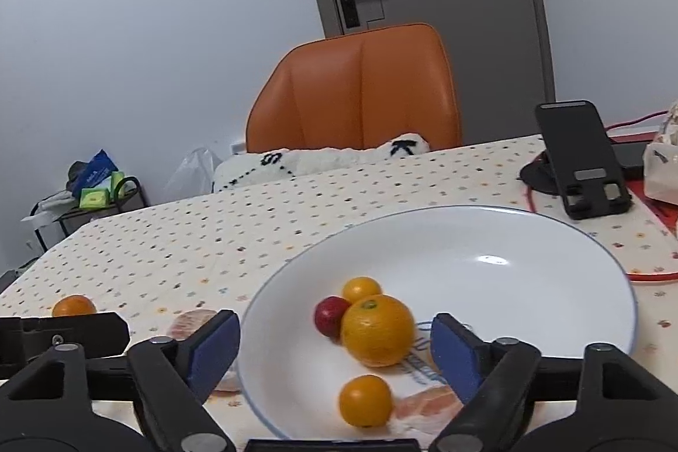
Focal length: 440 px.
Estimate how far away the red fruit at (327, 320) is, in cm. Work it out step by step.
Real size ≈ 2.4 cm
Opposite edges: (323, 336), (335, 296)
Size in pixels = √((335 − 323)² + (336 − 296)²) = 42 px
Distance from the camera = focal length × real size ÷ size in pixels = 440 × 2.4 ÷ 42 = 25.1 cm
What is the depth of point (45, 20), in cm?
164.2
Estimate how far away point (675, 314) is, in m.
0.190
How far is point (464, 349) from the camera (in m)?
0.103
